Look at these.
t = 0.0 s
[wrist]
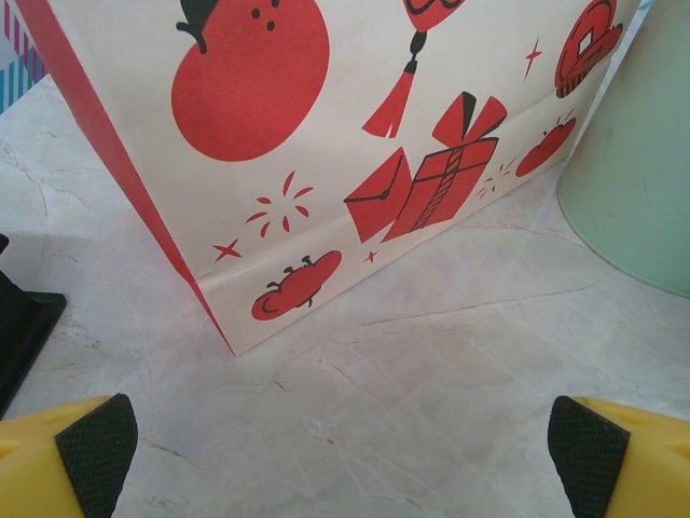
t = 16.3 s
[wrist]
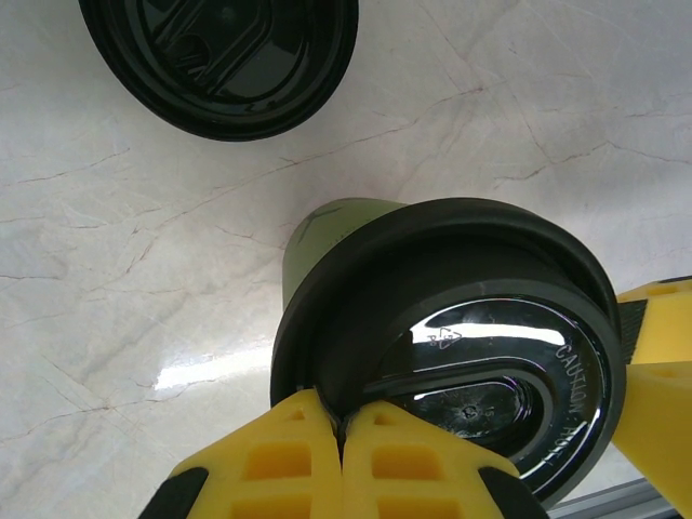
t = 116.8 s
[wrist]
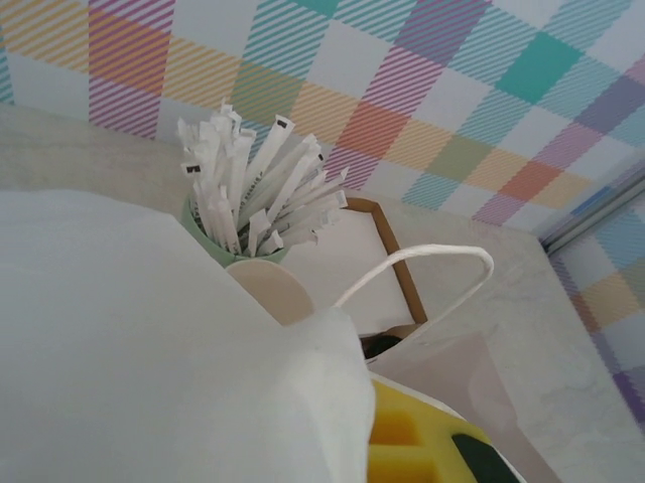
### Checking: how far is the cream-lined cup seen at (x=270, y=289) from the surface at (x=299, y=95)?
~12.6 inches

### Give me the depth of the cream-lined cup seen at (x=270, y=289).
~13.9 inches

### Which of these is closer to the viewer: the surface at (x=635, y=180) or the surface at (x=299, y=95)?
the surface at (x=299, y=95)

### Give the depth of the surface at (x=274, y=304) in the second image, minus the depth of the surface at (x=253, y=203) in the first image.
3.8 inches

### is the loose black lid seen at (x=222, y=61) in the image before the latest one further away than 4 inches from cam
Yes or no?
yes

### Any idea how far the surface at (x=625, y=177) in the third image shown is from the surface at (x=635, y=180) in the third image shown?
~0.7 inches

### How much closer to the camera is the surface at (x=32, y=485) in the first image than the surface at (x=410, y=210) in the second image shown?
0.9 inches

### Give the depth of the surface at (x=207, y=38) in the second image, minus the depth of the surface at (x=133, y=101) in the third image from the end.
3.0 inches

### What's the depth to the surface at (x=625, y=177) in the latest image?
~30.4 inches

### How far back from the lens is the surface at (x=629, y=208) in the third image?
~31.1 inches

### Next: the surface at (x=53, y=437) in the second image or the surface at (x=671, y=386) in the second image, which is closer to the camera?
the surface at (x=671, y=386) in the second image

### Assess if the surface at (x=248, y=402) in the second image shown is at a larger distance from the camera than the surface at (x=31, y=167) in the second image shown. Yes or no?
yes

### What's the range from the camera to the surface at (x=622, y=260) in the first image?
~7.3 inches

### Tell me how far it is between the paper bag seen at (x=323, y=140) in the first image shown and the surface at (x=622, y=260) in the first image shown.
~6.0 inches

